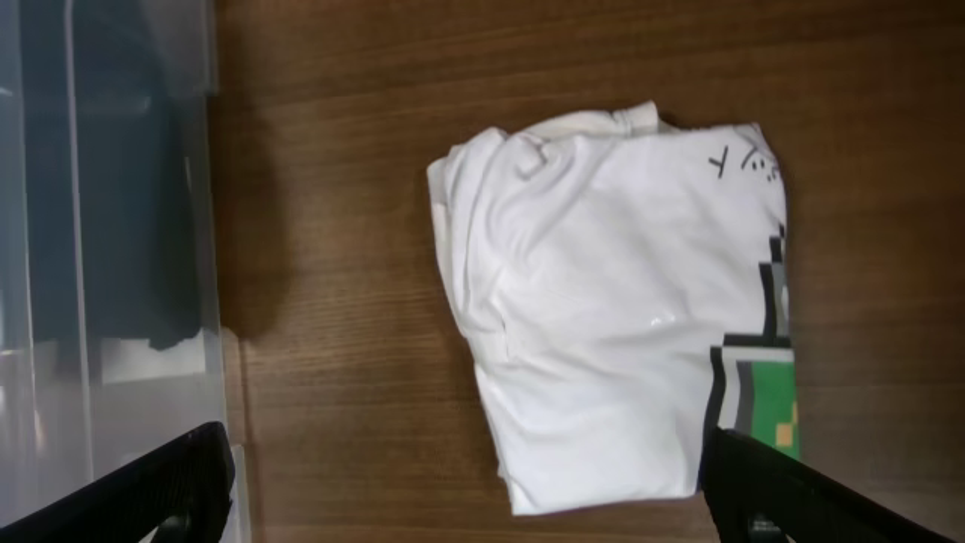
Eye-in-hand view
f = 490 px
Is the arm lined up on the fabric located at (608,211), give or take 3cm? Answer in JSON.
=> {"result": false}
